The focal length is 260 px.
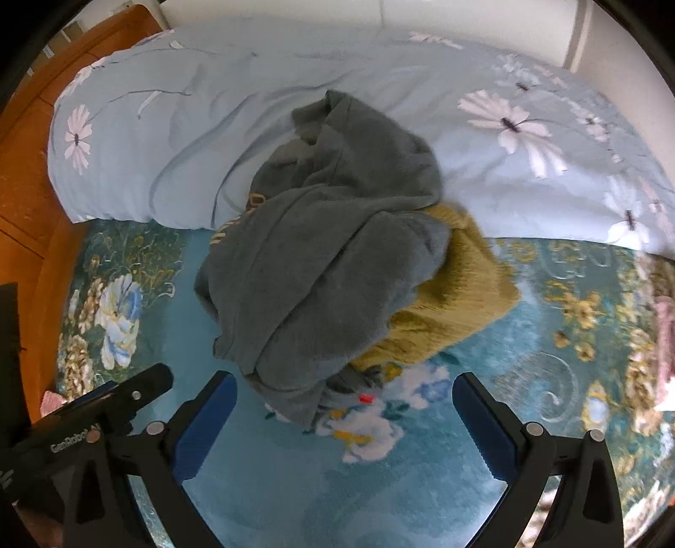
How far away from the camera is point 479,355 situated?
0.945 feet

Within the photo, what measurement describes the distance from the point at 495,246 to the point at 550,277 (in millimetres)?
109

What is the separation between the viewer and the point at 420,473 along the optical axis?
9.89 inches

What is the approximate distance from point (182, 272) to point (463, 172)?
1.569 feet

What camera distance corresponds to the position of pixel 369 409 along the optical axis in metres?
0.288

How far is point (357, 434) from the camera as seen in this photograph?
27.9cm

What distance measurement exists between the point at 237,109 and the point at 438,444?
2.053 ft

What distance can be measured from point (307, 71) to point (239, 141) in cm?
24.1

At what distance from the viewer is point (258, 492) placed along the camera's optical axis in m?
0.261

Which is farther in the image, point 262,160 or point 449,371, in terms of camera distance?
point 262,160

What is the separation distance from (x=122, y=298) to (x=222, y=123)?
39.3cm

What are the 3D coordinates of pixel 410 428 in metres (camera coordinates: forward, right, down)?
(0.274, 0.083, 0.165)

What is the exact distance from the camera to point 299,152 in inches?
13.38

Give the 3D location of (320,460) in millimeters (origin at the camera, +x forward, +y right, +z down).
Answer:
(272, -26, 210)

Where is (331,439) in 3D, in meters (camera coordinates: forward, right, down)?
(0.280, -0.013, 0.181)

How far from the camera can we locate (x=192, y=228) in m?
0.406

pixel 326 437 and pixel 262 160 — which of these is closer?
pixel 326 437

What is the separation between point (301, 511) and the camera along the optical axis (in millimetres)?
248

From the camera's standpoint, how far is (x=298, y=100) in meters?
0.386

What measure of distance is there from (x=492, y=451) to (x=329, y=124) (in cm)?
42.9

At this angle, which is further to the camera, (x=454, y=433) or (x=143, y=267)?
(x=143, y=267)
